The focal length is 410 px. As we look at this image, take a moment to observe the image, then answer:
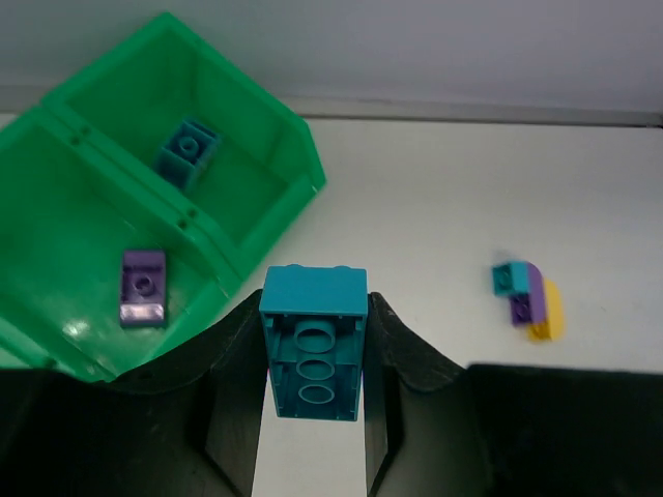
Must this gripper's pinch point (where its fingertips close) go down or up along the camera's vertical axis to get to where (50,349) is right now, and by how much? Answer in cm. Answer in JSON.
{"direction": "down", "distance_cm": 3.9}

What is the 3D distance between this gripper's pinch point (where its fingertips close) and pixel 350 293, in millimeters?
28

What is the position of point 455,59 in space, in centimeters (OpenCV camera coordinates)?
(12.9, -19.7, 40.4)

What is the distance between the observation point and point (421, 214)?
423mm

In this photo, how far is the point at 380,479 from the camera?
0.081 m

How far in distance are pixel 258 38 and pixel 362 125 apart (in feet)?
0.455

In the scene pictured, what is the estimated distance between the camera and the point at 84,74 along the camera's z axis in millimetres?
274

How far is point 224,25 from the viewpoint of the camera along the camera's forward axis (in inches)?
12.66

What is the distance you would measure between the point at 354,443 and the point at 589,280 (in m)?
0.339

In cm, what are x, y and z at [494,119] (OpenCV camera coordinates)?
(20.6, -16.7, 49.5)

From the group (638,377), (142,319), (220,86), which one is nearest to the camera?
(638,377)

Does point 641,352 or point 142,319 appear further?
point 641,352

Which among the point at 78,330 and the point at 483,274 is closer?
the point at 78,330

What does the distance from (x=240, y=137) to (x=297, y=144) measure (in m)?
0.065

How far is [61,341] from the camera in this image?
287mm

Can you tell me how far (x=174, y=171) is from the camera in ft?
1.077

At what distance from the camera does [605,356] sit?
44.9cm

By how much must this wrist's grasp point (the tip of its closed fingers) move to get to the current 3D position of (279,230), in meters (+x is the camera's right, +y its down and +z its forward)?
(-0.034, -0.037, 0.183)

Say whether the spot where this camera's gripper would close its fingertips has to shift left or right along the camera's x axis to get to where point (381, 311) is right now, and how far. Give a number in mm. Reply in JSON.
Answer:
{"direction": "right", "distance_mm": 22}

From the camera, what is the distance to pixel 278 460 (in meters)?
0.322

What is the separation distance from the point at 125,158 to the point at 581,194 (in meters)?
0.512

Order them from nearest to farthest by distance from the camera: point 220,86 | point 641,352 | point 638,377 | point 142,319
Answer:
point 638,377 → point 142,319 → point 220,86 → point 641,352

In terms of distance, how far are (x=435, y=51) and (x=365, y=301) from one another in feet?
1.151

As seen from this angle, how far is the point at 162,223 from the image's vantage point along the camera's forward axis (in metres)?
0.275

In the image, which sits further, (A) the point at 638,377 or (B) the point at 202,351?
(B) the point at 202,351

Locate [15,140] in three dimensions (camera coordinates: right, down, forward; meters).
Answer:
(-0.196, -0.072, 0.251)

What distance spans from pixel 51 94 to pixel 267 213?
0.164m
